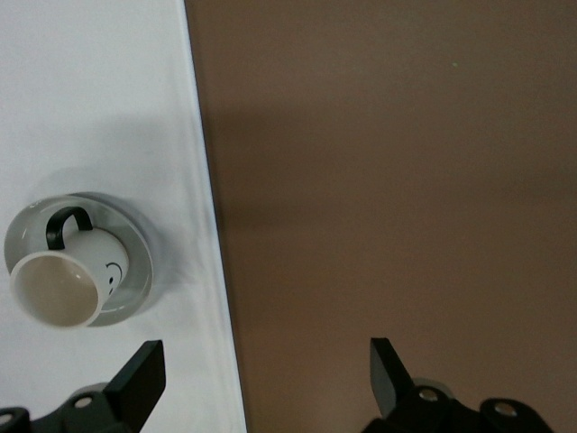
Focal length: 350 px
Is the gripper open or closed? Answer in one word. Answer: Open
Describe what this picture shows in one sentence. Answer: A white mug with a black handle lies tipped on a round grayish plate on a white surface beside a plain brown area, with two black gripper fingers at the bottom edge.
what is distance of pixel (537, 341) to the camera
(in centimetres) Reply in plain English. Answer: It's about 49.4 cm away.
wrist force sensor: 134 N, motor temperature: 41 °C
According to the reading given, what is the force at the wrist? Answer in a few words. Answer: 134 N
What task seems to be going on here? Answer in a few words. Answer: Handling a mug and plate
